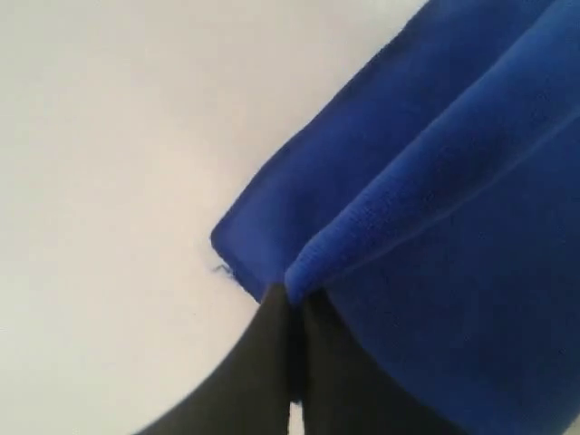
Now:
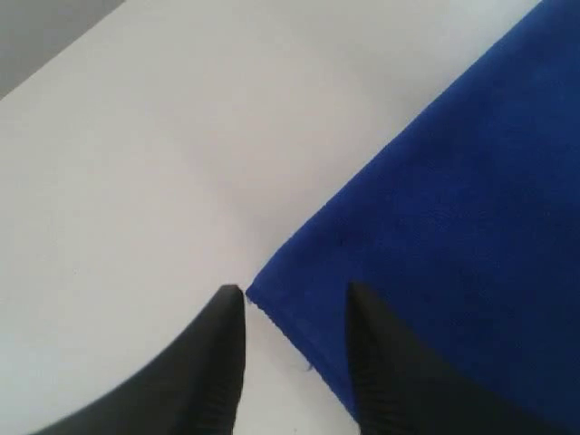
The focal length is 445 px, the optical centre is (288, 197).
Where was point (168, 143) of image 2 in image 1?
[71, 83]
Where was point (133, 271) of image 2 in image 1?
[48, 201]
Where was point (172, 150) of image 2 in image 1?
[76, 90]
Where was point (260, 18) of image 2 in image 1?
out of view
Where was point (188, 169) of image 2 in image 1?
[92, 107]
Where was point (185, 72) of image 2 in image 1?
[83, 14]
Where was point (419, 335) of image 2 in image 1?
on the gripper
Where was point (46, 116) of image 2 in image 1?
out of view
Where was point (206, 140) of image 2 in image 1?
[108, 79]
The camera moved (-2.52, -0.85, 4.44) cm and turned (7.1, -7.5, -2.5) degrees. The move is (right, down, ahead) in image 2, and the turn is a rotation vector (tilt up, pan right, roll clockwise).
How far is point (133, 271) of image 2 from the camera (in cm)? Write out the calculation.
Same point in image 1: (48, 201)
Lens distortion: small
Without the rotation = (48, 201) rotated by (-7.1, 7.5, 2.5) degrees = (116, 246)
Parallax in y = 246 - 271 = -25 px
Pixels from centre = 246 - 197 = 49 px
Depth = (focal length * move down - pixels from centre * move ahead) / parallax = (445 * (-0.85) - 49 * 4.44) / (-25) = (-378.25 - 217.56) / (-25) = -595.81 / (-25) = 23.8 cm
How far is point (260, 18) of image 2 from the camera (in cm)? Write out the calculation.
Same point in image 1: out of view, so can't triangulate
Depth by eye: about 29.2 cm
